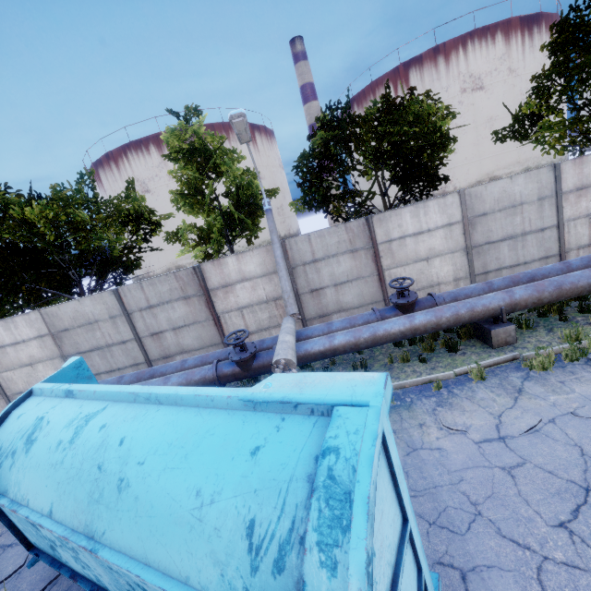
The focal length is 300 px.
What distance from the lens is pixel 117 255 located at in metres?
13.4

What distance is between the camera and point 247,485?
2.14 metres

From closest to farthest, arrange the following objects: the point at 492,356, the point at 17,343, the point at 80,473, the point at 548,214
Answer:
the point at 80,473, the point at 492,356, the point at 548,214, the point at 17,343

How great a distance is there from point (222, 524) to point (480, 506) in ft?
12.2

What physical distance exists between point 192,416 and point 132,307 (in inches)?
336

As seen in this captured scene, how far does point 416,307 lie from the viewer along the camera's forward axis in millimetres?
7996

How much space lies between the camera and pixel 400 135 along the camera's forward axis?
12.0 m

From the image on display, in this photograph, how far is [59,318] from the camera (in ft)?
33.4

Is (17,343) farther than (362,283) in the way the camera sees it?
Yes

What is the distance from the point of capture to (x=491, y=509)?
12.7 feet

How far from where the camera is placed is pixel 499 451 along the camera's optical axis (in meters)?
4.62

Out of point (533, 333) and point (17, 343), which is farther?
point (17, 343)

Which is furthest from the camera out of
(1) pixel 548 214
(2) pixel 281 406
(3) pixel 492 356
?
(1) pixel 548 214

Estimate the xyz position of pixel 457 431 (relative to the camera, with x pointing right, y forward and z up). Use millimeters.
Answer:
(2845, 5188, -2391)

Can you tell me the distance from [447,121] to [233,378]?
13799 millimetres

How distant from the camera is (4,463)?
12.5 feet

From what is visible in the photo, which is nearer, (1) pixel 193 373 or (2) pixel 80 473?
(2) pixel 80 473

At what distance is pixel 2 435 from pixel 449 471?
21.5ft

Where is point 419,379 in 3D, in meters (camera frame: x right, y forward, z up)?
(2.80, 6.66, -1.88)

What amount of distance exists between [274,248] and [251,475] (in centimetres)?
763

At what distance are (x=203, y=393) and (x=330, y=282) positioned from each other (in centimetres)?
738

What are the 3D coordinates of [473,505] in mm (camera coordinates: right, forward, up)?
(2390, 3973, -2824)

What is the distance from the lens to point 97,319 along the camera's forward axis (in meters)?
10.2
